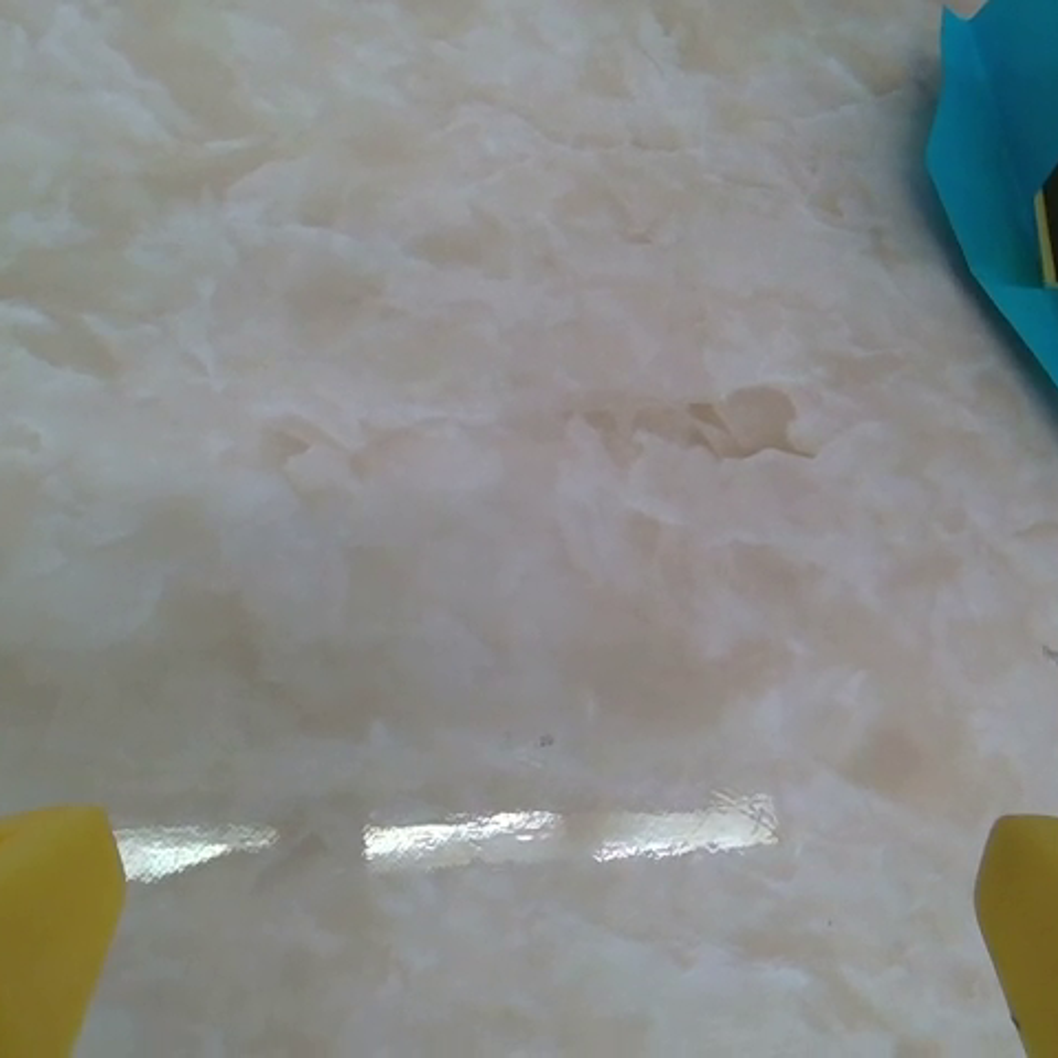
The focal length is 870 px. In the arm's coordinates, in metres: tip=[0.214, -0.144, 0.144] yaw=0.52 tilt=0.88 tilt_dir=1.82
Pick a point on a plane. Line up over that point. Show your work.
Plane: pixel (1021, 155)
Going straight down, the gripper lands at: (381, 868)
Offset right in the picture ≈ 0.209 m
Offset up in the picture ≈ 0.248 m
Picture right, in the arm's axes = (cos(yaw), sin(yaw)) = (cos(0.52), sin(0.52)) = (0.868, 0.497)
Picture up, in the arm's axes = (-sin(yaw), cos(yaw)) = (-0.497, 0.868)
Move = offset right * picture right + offset up * picture up = 0.209 * (0.868, 0.497) + 0.248 * (-0.497, 0.868) = (0.058, 0.319) m
New position = tip + move = (0.214, -0.144) + (0.058, 0.319) = (0.272, 0.175) m
Distance to move = sqrt(0.058^2 + 0.319^2) = 0.324 m
Already lined up (within 0.02 m)? 0.324 >= 0.02, so no
